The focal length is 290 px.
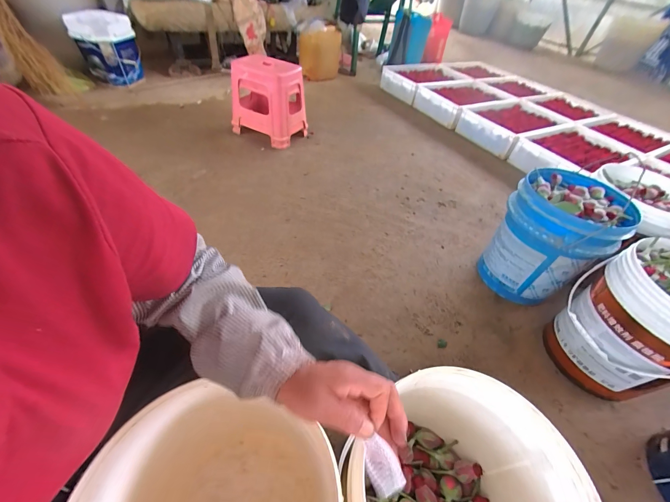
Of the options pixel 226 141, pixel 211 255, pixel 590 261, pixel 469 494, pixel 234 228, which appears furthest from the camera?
pixel 226 141

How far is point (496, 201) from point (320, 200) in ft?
2.819

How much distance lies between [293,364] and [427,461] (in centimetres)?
47.7

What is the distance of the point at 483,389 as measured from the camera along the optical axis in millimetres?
457

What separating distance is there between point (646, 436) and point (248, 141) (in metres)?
1.840

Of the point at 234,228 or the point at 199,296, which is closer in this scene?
the point at 199,296

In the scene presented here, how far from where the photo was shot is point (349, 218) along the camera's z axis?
3.996 ft

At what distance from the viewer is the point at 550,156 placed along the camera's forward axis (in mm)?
1603

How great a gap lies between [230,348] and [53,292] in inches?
6.85

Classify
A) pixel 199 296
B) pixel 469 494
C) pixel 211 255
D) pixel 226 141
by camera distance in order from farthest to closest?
pixel 226 141 → pixel 469 494 → pixel 211 255 → pixel 199 296

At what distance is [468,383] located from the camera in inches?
18.17

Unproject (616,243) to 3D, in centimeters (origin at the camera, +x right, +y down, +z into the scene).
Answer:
(75.7, -2.0, 77.8)

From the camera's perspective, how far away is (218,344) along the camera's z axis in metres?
0.330

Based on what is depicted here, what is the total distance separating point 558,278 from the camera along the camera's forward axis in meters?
0.884

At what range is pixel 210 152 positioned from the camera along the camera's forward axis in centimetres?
149.8

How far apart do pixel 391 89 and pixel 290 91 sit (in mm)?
1023

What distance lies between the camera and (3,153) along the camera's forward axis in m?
0.150

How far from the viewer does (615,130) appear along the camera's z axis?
186.2 centimetres

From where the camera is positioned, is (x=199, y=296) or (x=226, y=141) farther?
(x=226, y=141)

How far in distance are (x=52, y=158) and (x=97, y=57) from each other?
2.128 m

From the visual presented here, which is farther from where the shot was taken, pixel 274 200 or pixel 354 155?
pixel 354 155

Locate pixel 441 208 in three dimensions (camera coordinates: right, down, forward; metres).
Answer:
(0.494, -0.196, 1.337)

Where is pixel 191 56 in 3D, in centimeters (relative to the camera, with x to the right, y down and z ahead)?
(-106.1, -144.5, 214.5)
